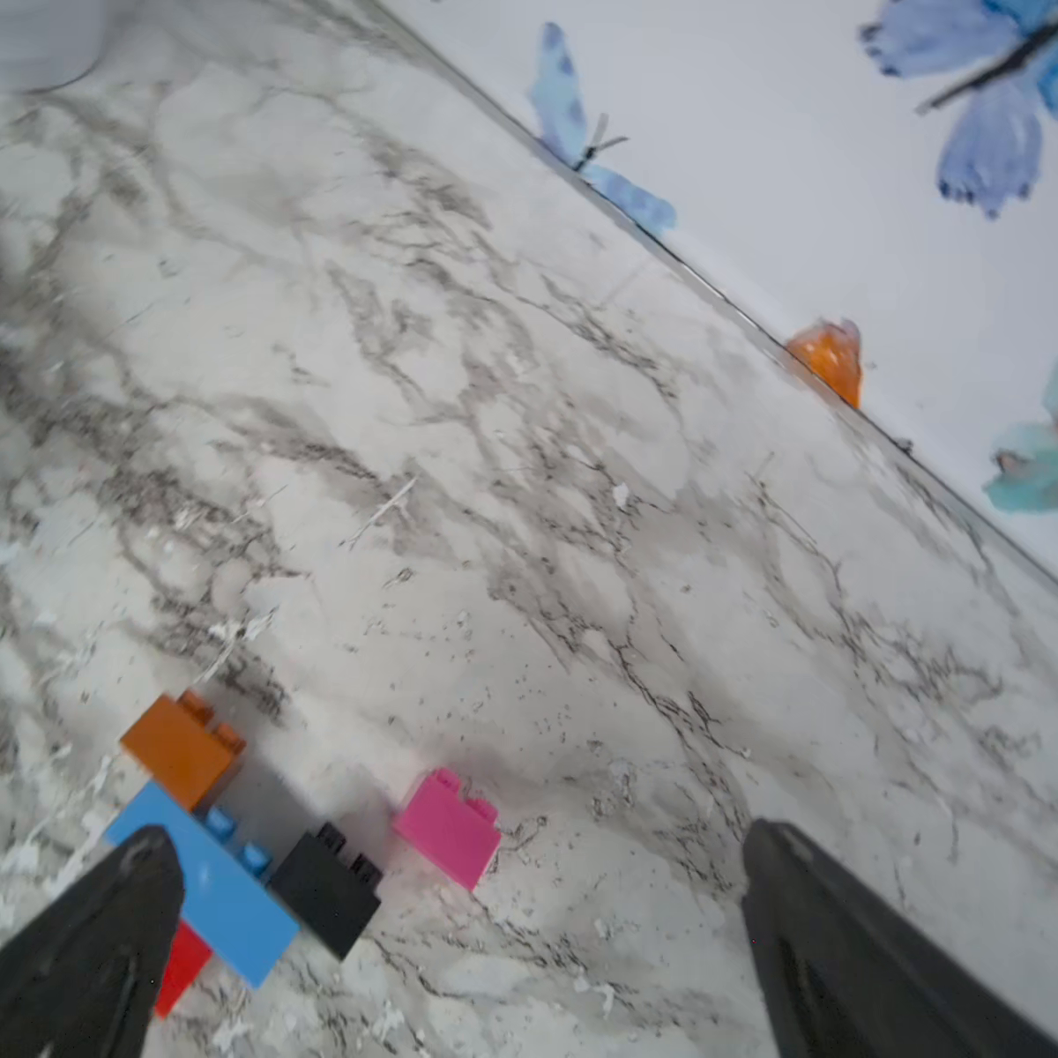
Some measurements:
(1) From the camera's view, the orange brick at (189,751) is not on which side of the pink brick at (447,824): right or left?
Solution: right
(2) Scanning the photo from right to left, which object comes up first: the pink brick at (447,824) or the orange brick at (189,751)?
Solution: the pink brick
